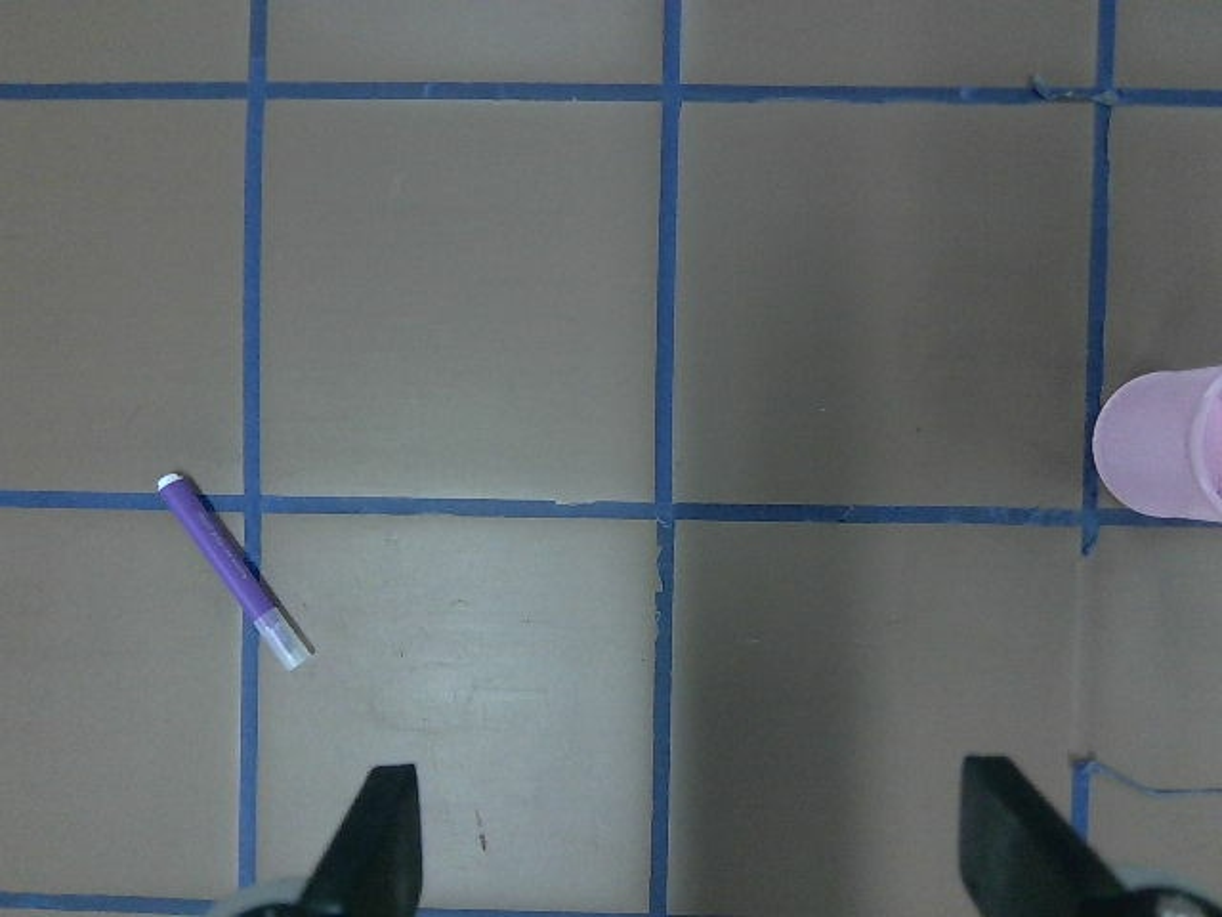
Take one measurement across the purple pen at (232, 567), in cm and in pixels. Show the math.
Real span ~ 13.4 cm
Opposite edges: (167, 476), (301, 662)
Span in pixels = sqrt((301 - 167)**2 + (662 - 476)**2) = 229 px
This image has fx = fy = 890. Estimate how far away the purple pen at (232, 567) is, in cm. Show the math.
Depth = focal length * real span / span in pixels = 890 * 13.4 / 229 = 52.1 cm
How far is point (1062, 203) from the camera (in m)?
0.504
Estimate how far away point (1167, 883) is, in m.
0.507
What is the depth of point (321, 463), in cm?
51.8
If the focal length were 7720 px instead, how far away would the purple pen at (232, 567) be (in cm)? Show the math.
Depth = focal length * real span / span in pixels = 7720 * 13.4 / 229 = 451.7 cm
